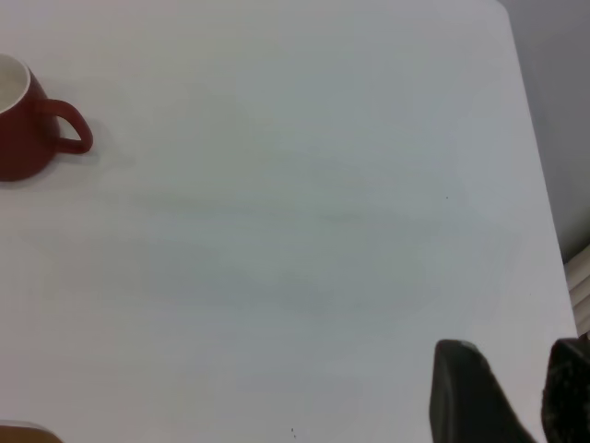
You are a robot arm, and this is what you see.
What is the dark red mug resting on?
A white table

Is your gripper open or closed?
Open

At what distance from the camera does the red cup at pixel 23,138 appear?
481 millimeters.

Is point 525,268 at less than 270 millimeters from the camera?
No.

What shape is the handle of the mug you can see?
The handle is a curved loop.

